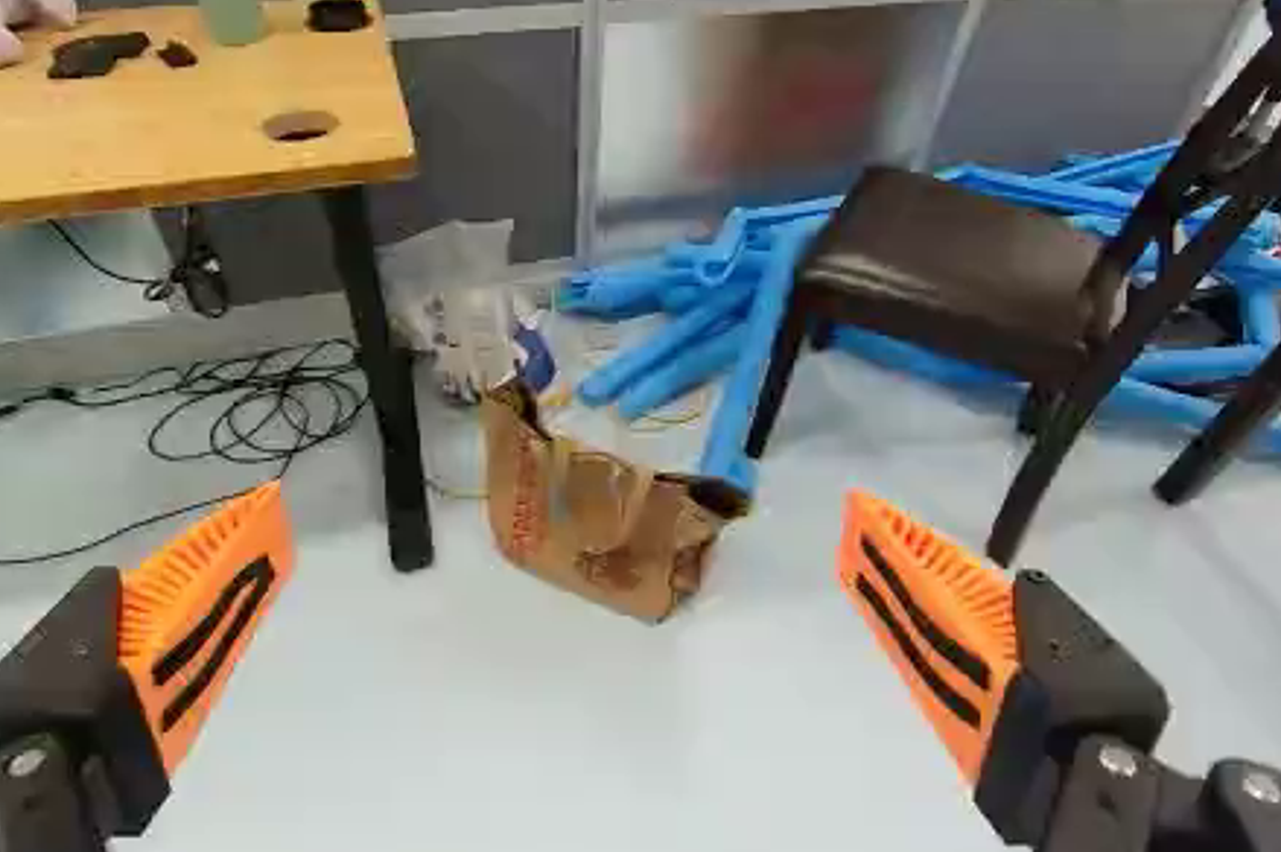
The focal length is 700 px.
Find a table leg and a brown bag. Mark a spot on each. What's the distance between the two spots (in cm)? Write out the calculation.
Table leg: at (392, 366), depth ≈ 107.5 cm
Brown bag: at (617, 532), depth ≈ 97.8 cm
Difference in the image plane ≈ 41.2 cm
Depth difference = 107.5 − 97.8 = 9.7 cm
Straight-line distance = √(difference in the image plane² + depth difference²) = √(41.2² + 9.7²) = 42.3 cm
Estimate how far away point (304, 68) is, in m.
0.840
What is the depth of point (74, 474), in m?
1.241
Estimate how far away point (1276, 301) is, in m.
1.365
